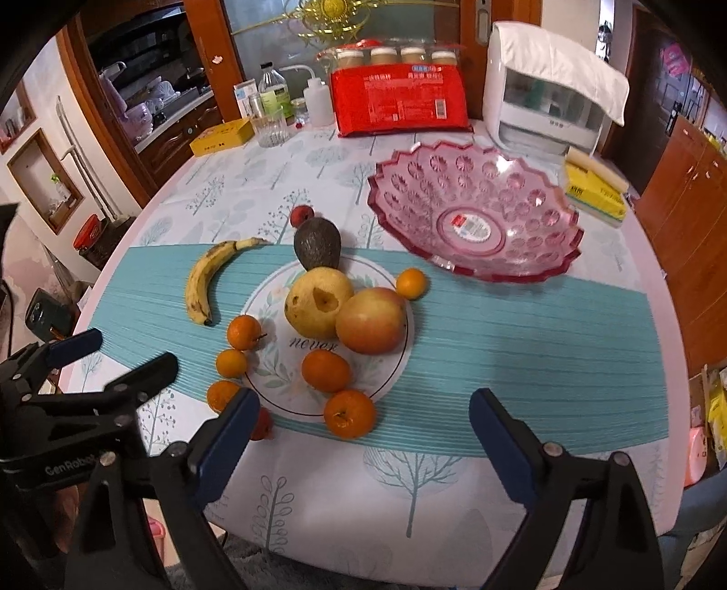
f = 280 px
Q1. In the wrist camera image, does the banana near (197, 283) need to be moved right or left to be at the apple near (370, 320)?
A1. Right

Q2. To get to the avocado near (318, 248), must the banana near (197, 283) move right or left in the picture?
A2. Right

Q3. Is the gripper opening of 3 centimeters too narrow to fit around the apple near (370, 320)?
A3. Yep

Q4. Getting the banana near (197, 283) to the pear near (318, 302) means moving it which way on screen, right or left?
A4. Right

